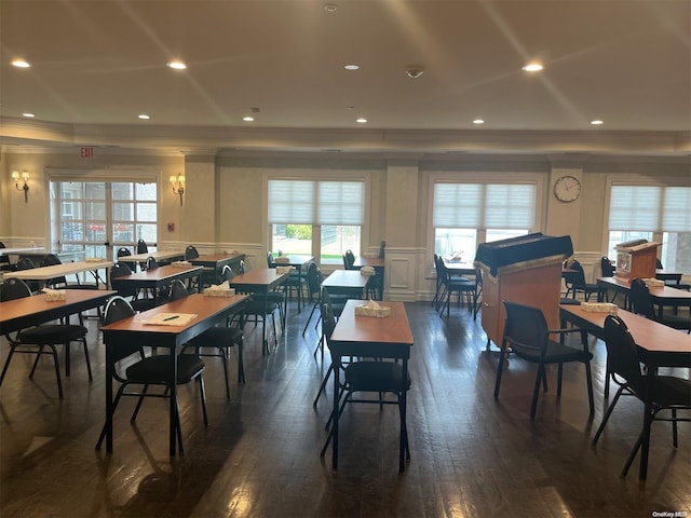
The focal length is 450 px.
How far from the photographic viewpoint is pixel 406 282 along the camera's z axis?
8.45 m

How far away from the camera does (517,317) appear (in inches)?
148

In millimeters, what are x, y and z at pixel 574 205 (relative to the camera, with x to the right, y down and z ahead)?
(4132, -963, 8039)

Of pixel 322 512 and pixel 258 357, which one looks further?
pixel 258 357

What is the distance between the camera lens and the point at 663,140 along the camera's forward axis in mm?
7258

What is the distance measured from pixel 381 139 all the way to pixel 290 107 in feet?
7.35

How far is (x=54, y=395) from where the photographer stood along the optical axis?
3691 millimetres

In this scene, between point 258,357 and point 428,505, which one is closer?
point 428,505

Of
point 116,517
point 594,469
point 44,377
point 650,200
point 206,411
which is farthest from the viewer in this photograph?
point 650,200

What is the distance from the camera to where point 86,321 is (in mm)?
6367

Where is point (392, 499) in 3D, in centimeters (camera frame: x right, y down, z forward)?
(26, 131, 243)

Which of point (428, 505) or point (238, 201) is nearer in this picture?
point (428, 505)

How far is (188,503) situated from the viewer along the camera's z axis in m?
2.35

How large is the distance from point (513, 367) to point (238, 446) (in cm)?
306

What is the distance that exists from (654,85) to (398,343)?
4.14 m

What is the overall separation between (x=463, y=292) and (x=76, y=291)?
6.38 m

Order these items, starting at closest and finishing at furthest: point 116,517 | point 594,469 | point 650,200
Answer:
1. point 116,517
2. point 594,469
3. point 650,200

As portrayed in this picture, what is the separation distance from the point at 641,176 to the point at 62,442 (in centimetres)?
938

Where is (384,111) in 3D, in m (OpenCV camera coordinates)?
(0.54, -2.01, 6.08)

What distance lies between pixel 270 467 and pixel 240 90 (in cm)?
410

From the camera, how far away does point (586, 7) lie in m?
2.93

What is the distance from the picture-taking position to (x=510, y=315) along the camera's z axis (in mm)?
3881

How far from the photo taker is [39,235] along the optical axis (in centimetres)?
908
